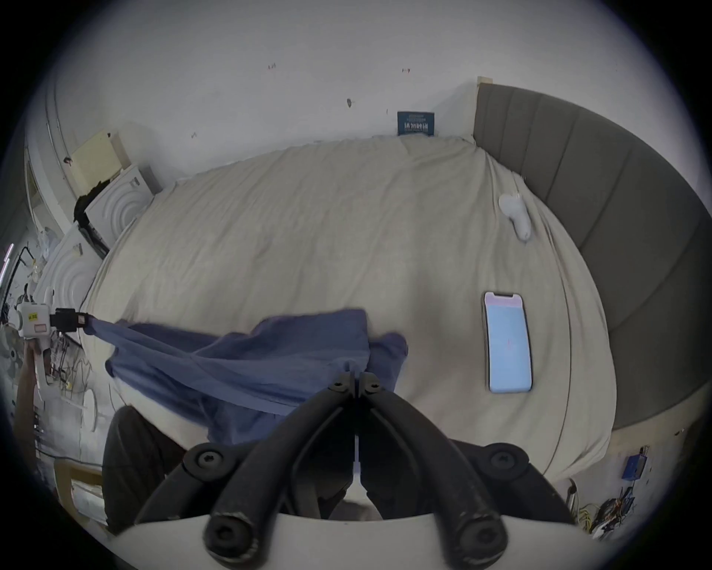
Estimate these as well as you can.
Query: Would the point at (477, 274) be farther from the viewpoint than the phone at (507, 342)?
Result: yes
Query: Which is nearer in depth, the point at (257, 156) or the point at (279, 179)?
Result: the point at (279, 179)
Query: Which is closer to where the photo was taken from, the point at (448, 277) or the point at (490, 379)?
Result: the point at (490, 379)
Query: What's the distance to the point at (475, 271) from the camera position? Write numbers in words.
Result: thirty centimetres
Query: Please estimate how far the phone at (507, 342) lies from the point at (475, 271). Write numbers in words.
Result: twelve centimetres
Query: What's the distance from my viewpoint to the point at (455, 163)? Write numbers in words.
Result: fifty-two centimetres
